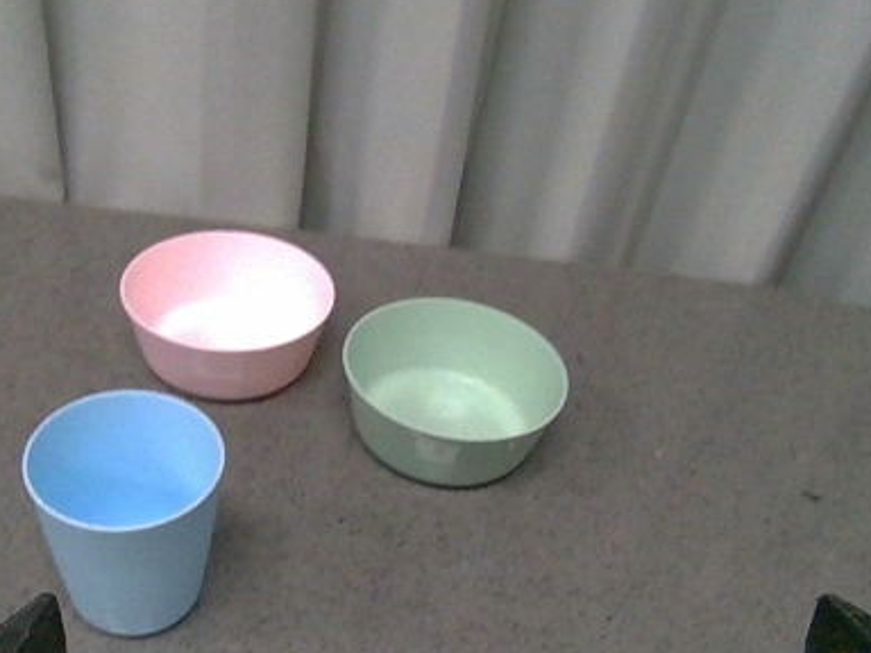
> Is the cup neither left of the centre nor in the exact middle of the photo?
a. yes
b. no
b. no
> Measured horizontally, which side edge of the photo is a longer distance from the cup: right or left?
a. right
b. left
a. right
